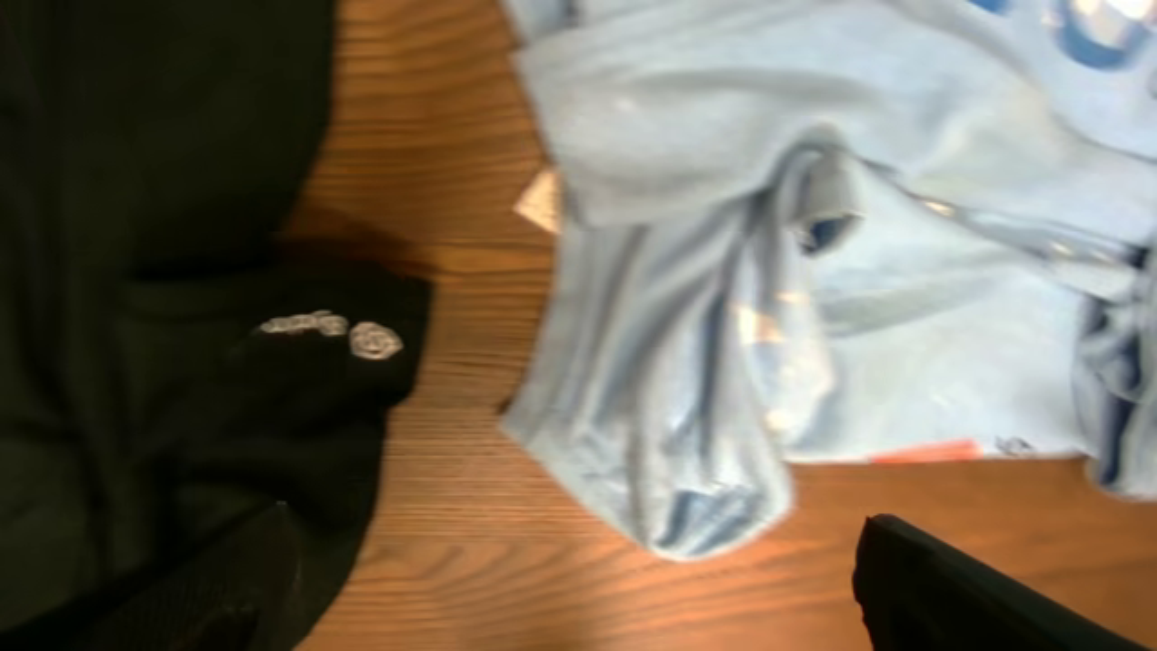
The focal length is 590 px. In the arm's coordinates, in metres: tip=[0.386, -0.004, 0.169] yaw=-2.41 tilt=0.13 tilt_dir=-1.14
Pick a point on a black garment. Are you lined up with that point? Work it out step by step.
Black garment: at (190, 424)
Going straight down, the gripper lands at: (564, 273)
Gap right in the picture: about -0.160 m
Gap up in the picture: about -0.058 m
Picture right, in the arm's axes = (cos(yaw), sin(yaw)) = (cos(-2.41), sin(-2.41)) = (-0.744, -0.668)
Picture up, in the arm's axes = (-sin(yaw), cos(yaw)) = (0.668, -0.744)
Move = gap right * picture right + gap up * picture up = -0.160 * (-0.744, -0.668) + (-0.058) * (0.668, -0.744) = (0.080, 0.150) m
Goal = tip + move = (0.386, -0.004) + (0.080, 0.150) = (0.466, 0.146) m
Distance to move = sqrt(0.080^2 + 0.150^2) = 0.170 m
Lined up (within 0.02 m)? 0.170 >= 0.02, so no
